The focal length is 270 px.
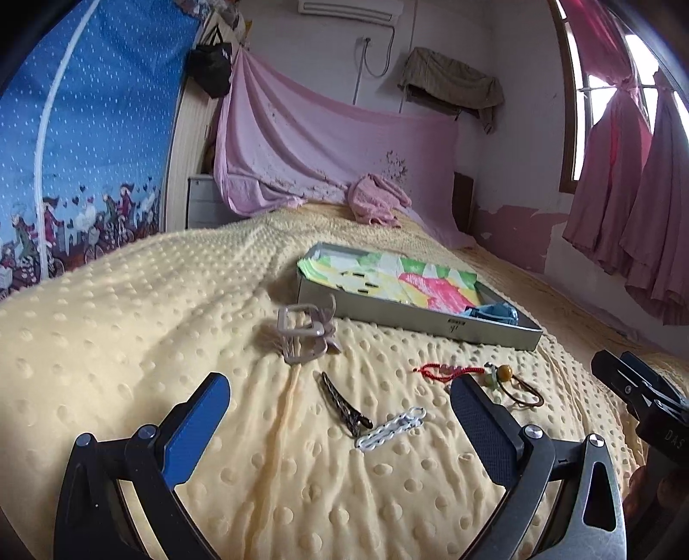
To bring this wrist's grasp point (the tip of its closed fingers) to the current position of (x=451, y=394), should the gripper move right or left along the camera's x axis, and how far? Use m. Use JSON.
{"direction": "right", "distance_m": 0.050}

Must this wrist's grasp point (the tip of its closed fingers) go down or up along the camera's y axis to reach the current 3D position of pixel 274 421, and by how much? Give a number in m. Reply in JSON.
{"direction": "down", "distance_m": 0.041}

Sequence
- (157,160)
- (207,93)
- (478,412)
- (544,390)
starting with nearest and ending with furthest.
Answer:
(478,412) → (544,390) → (157,160) → (207,93)

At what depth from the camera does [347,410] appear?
17.6 cm

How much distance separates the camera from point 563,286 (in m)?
0.94

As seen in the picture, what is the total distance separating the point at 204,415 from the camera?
8.3 cm

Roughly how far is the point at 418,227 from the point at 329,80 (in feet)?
4.18

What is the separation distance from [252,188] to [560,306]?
61.08 inches

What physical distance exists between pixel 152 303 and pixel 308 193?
1.28 metres

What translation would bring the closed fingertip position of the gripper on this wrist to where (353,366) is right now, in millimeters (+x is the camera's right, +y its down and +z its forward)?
(11, 20, 86)

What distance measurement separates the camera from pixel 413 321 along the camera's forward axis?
284mm

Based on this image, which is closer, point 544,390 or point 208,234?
point 544,390

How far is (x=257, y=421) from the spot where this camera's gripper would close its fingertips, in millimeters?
66

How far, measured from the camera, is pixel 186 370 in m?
0.14

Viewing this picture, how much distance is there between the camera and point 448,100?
138.8cm

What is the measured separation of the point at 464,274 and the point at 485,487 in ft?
1.53

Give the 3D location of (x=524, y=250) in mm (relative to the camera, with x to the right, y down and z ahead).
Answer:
(1063, -292, 1247)

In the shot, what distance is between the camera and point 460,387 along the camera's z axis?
9.8 centimetres

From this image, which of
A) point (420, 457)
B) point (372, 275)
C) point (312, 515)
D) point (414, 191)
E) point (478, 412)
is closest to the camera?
point (478, 412)

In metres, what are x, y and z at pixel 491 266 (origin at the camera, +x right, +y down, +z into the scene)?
(0.748, -0.172, 1.160)

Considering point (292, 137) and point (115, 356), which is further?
point (292, 137)

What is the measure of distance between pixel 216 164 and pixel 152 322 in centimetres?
142.4

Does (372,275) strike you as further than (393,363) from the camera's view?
Yes

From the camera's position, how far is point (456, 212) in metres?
1.75

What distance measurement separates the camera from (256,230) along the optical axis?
552 mm

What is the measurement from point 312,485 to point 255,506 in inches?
1.36

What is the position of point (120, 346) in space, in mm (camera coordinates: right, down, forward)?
(-134, 28, 119)
